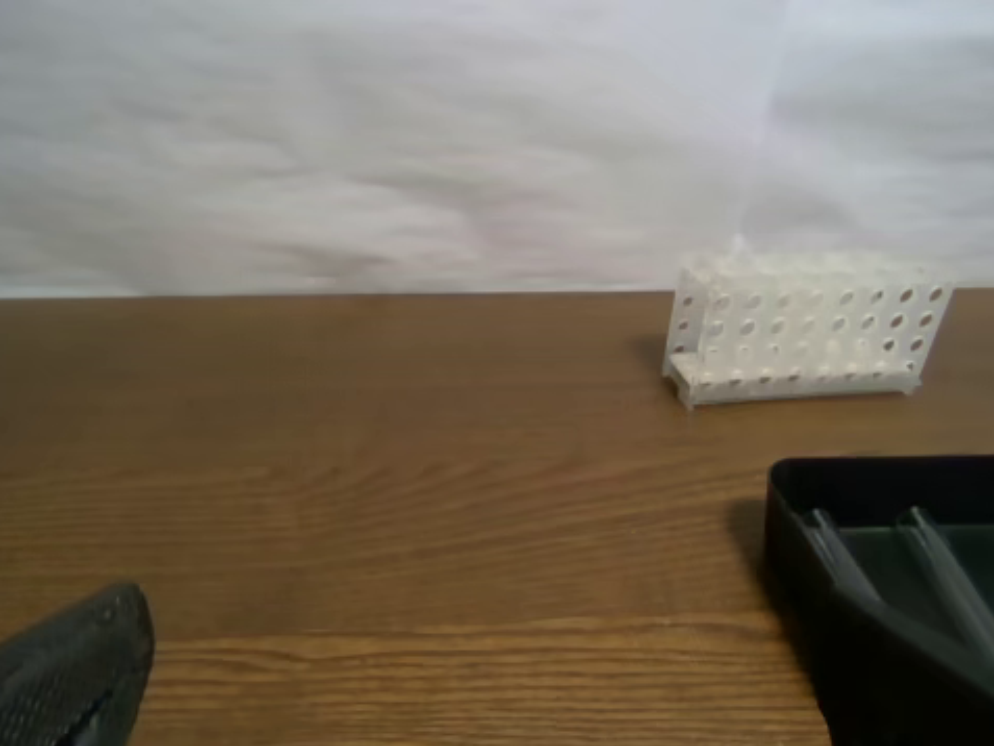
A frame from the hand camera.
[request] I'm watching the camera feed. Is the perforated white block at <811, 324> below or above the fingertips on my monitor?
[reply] above
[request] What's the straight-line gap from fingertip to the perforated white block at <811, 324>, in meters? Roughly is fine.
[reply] 0.43
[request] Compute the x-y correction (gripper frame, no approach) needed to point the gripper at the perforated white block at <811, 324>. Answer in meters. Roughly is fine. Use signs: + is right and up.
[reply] [0.21, -0.09]
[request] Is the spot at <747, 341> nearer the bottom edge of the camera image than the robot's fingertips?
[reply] no
